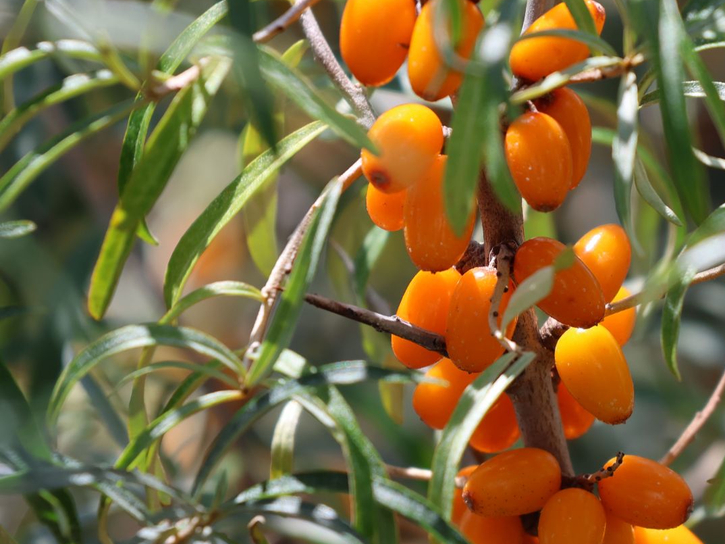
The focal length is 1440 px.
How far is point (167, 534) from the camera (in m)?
0.14
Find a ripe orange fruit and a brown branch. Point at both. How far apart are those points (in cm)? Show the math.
Ripe orange fruit: at (433, 223), depth ~ 13.3 cm
Brown branch: at (382, 323), depth ~ 14.3 cm
Difference in the image plane ~ 1.1 cm
Depth difference = 14.3 - 13.3 = 1.0 cm
Total distance = sqrt(difference in the image plane**2 + depth difference**2) = sqrt(1.1**2 + 1.0**2) = 1.5 cm
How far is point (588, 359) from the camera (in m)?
0.14
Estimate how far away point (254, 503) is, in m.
0.14
